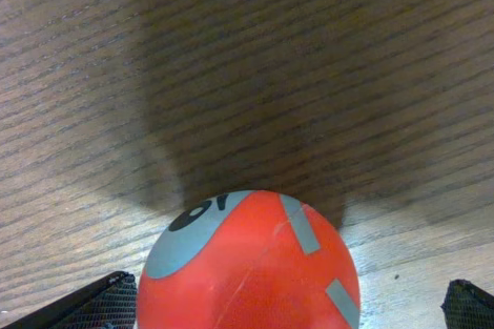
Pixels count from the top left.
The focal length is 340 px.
In image space, the end effector points at the red rounded toy at (x=247, y=299) after moving up.
